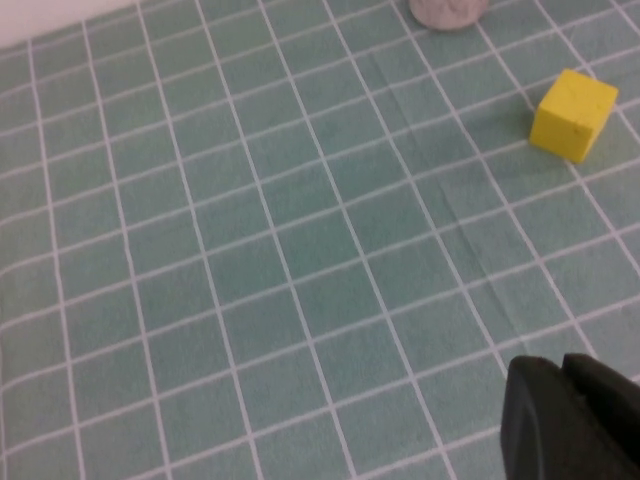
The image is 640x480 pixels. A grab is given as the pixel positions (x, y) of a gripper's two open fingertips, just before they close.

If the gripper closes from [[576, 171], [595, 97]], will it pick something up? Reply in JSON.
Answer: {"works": true}

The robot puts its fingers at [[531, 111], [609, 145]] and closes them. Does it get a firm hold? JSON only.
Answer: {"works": true}

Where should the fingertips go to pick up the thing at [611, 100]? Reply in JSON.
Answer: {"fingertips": [[527, 111], [613, 145]]}

